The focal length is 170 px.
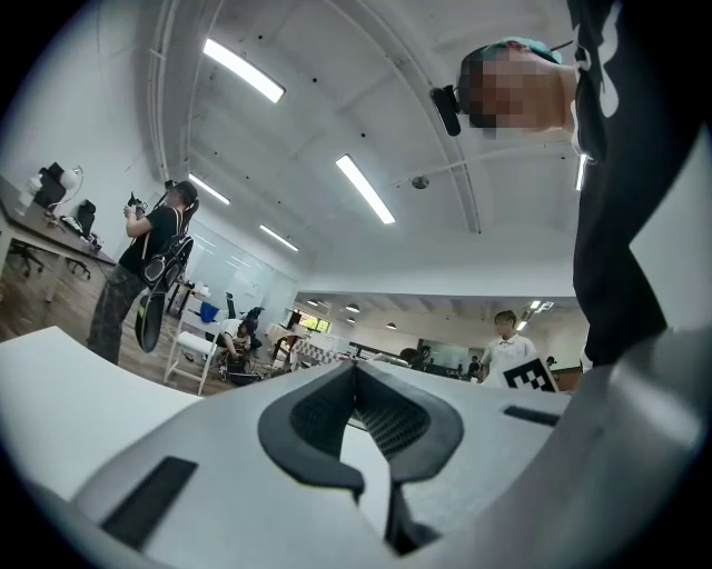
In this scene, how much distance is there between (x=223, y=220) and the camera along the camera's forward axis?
3.945m

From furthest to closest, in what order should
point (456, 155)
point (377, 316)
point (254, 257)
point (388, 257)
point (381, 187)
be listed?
1. point (377, 316)
2. point (254, 257)
3. point (388, 257)
4. point (381, 187)
5. point (456, 155)

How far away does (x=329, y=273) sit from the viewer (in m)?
4.959

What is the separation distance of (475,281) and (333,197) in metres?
3.202

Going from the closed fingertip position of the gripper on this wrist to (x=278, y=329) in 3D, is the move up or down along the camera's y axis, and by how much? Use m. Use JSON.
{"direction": "down", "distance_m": 1.053}

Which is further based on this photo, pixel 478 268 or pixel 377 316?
pixel 377 316

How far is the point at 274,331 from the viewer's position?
3579 millimetres

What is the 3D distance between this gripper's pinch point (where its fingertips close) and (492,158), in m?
2.806

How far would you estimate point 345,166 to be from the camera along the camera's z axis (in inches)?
68.66

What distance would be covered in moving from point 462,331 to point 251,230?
290.62 inches

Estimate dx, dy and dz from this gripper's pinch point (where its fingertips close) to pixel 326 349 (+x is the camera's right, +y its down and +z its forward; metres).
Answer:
(-0.410, 0.925, 2.174)

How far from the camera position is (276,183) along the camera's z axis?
3.367 meters

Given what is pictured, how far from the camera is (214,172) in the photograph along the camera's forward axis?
309.2cm

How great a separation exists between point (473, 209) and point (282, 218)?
4.627 metres

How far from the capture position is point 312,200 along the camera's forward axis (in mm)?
3640

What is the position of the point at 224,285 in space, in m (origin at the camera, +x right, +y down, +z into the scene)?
(-3.659, 0.101, 4.016)

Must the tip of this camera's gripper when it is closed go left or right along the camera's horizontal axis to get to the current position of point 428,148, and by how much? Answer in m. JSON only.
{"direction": "right", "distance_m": 1.032}

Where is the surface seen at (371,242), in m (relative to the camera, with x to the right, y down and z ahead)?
(0.432, -1.022, 4.327)

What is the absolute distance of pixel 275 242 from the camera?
5.143m

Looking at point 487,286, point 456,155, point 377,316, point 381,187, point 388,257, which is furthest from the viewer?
point 377,316

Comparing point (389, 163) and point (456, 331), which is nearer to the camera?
point (389, 163)

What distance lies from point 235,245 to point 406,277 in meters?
4.735

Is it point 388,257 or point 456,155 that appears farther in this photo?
point 388,257

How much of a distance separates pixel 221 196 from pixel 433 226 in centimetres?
470.3

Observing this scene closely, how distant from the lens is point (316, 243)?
5.391m

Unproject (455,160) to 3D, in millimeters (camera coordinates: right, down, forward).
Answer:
(1331, -1601, 1728)

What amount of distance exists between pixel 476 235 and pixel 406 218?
1.401 meters
